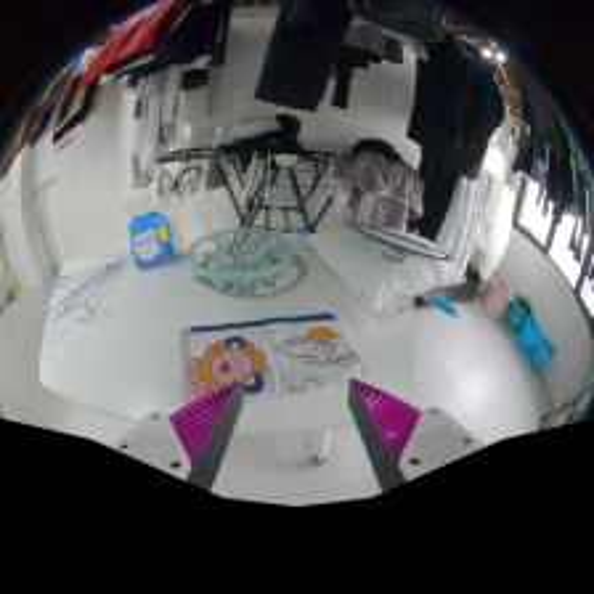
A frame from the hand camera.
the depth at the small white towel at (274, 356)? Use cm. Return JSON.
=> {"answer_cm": 45.3}
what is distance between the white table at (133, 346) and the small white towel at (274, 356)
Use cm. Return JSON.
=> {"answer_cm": 32.4}
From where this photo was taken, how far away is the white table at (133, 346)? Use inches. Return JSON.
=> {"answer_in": 16.4}
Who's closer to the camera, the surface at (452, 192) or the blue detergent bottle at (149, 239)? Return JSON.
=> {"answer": "blue detergent bottle at (149, 239)"}
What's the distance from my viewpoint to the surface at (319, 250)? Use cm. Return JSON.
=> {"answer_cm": 70.1}
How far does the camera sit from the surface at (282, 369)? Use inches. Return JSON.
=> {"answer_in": 16.9}
